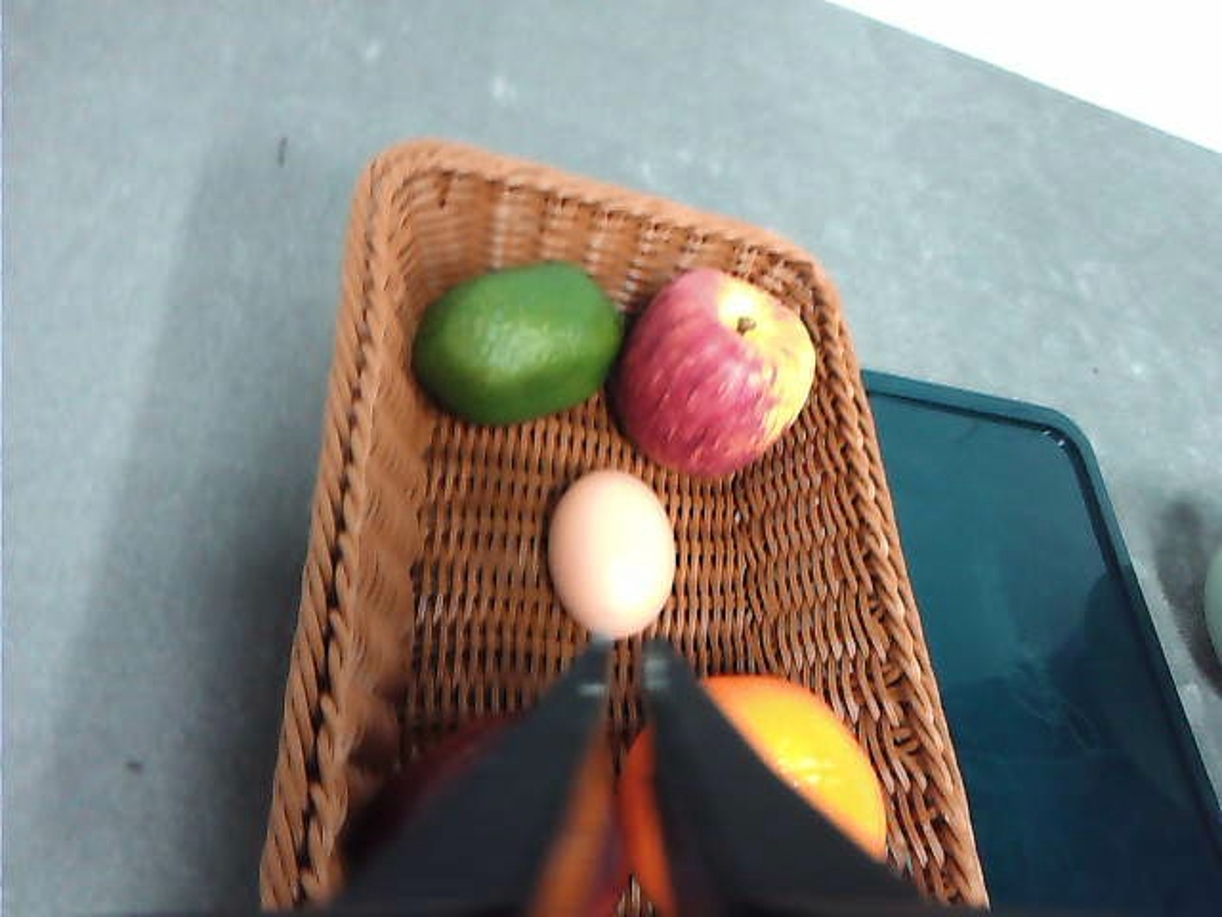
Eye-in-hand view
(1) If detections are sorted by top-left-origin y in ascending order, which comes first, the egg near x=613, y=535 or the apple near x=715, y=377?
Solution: the apple
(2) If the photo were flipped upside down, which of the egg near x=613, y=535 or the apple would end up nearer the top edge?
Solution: the egg
